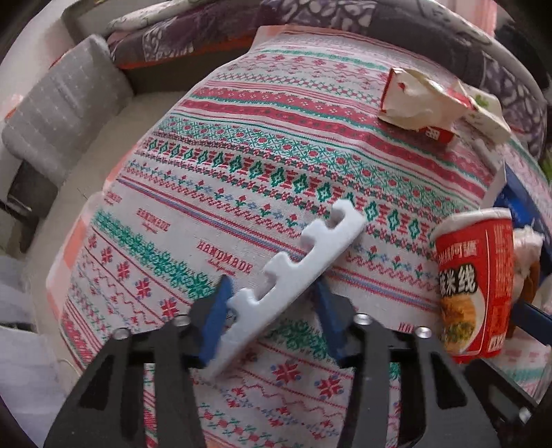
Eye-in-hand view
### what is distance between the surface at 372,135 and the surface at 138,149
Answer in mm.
229 mm.

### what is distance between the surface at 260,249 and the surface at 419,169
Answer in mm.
142 mm.

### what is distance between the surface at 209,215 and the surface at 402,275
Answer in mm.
133 mm.

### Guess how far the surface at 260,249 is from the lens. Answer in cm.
12.9 cm.

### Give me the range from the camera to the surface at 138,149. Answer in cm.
18.2 cm.

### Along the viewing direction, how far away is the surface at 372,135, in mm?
155 mm.

